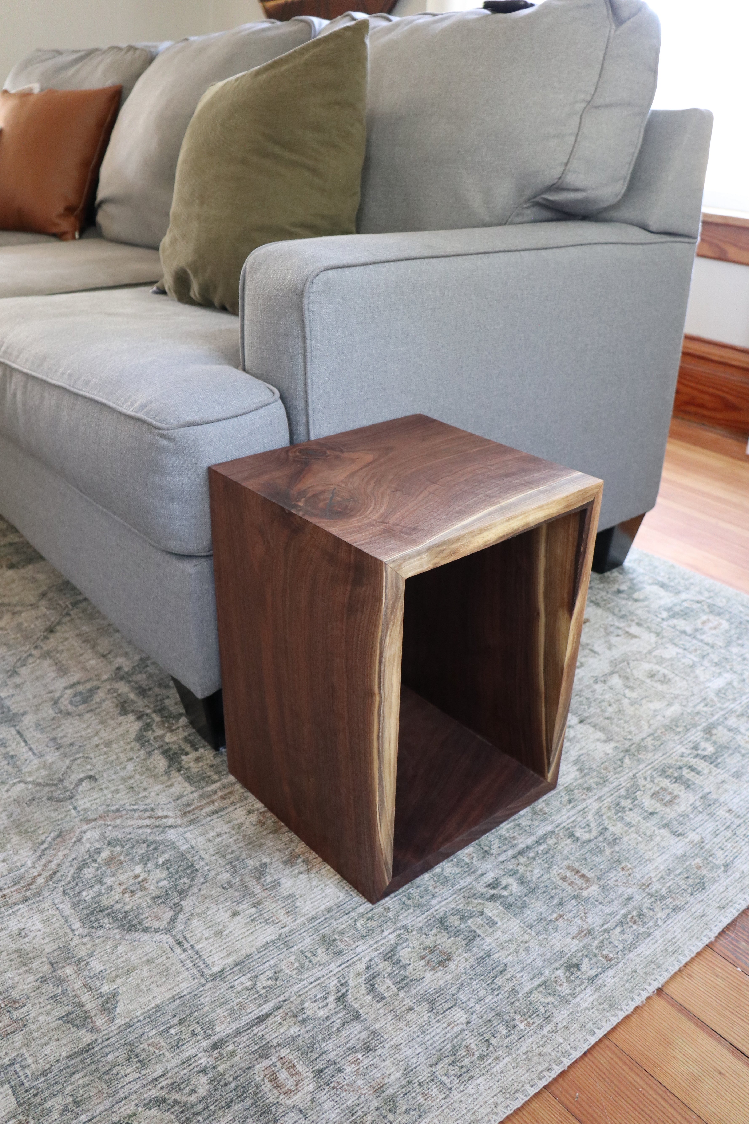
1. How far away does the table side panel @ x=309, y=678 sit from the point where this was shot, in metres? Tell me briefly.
Along the camera's viewing axis, the table side panel @ x=309, y=678 is 1.67 m out.
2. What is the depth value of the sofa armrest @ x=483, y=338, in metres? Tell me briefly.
The z-distance from the camera to the sofa armrest @ x=483, y=338 is 2.04 m.
